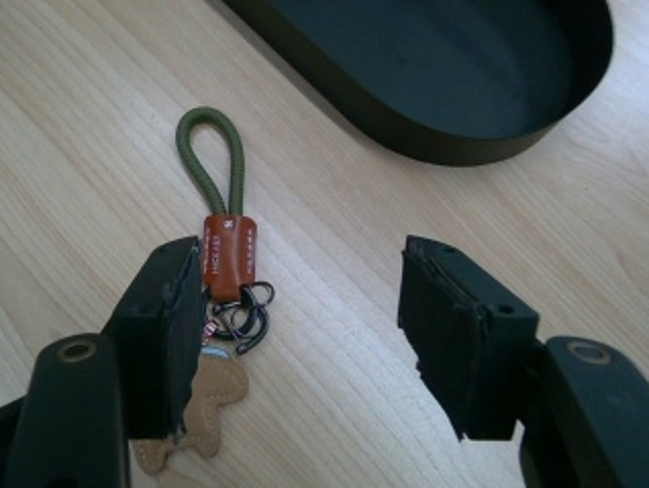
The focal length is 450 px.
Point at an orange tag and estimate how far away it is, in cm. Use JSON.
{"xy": [231, 229], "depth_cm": 20.8}
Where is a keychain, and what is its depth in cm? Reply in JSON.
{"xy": [239, 295], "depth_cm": 20.5}
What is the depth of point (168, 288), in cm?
7.9
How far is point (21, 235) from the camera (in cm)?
21.7
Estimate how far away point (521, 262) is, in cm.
22.2
